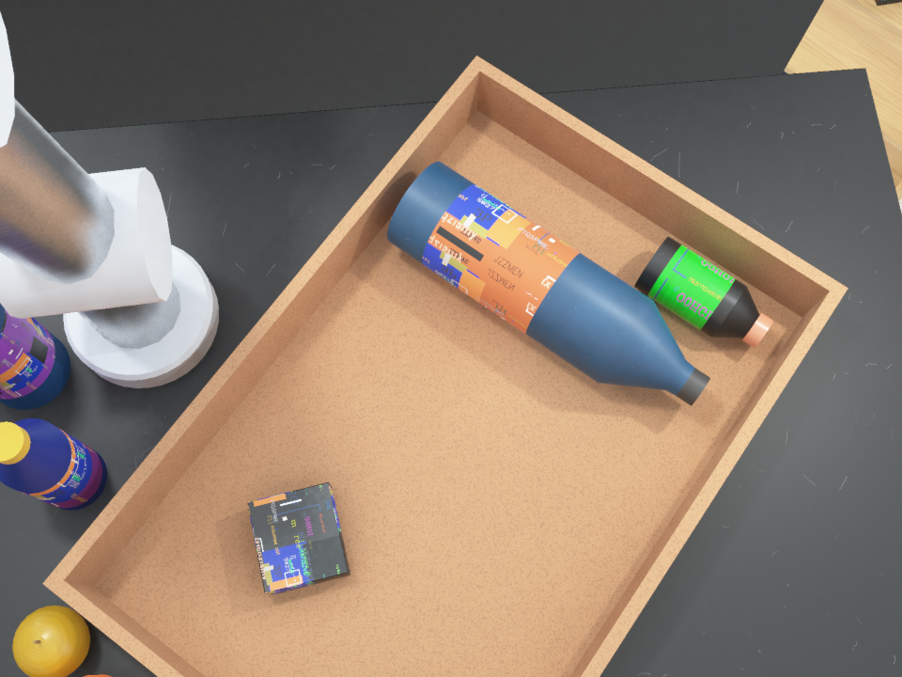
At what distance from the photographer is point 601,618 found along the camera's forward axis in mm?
883

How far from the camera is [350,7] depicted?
1098 mm

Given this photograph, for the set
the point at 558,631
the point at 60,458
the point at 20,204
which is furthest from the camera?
the point at 558,631

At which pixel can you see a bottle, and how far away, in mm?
(702, 294), 917 mm

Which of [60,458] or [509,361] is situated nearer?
[60,458]

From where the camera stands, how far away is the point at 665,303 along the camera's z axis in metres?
0.939

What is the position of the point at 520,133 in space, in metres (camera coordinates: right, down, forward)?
(0.069, -0.203, 1.016)

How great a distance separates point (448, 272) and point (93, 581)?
1.339ft

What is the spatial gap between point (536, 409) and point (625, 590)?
0.581 feet

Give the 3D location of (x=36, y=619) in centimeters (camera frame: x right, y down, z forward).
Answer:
(-33.8, 22.8, 83.4)

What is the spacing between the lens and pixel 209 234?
39.08 inches

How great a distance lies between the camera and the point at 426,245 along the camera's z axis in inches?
36.02

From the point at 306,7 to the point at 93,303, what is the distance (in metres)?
0.469

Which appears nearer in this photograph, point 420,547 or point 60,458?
point 60,458

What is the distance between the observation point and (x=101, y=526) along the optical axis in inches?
32.78

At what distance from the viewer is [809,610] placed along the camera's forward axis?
0.889 meters

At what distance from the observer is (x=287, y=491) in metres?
0.915

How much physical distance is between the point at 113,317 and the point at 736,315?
53.7cm
